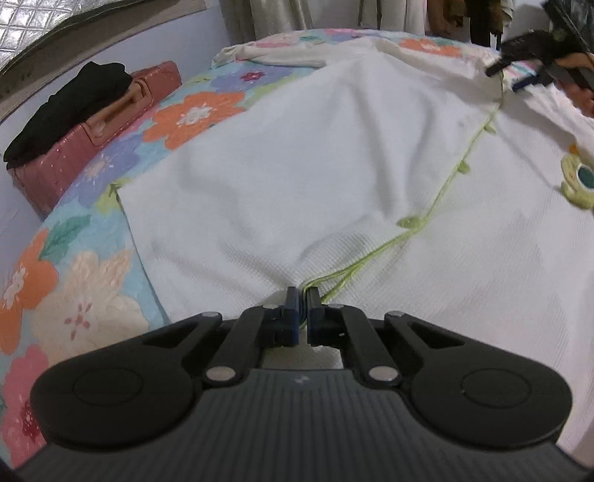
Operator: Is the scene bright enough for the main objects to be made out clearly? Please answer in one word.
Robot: Yes
Operator: What's the distance to the surface at (405, 285) from the camera position? [centimetres] Round it. Reply in plain English.
Robot: Somewhere near 17 centimeters.
Operator: Give me the depth of the surface at (131, 440). [centimetres] Round it. Reply in plain English.
Robot: 4 centimeters.
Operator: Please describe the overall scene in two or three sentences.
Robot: A white cloth with green trim is spread over a colourful fabric, and a black gripper in the foreground holds the trim. Another black gripper device, held by a hand, is visible at the upper right. A pinkish-red case with a dark item on top of it stands at the left, near a light-coloured wall.
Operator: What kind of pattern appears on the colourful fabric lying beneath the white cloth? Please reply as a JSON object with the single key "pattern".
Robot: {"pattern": "floral"}
Operator: Find how much deeper the bedspread near (193, 111) is than the point near (334, 156) in this image. [centimetres] Round it. Reply in plain English.
Robot: About 14 centimeters.
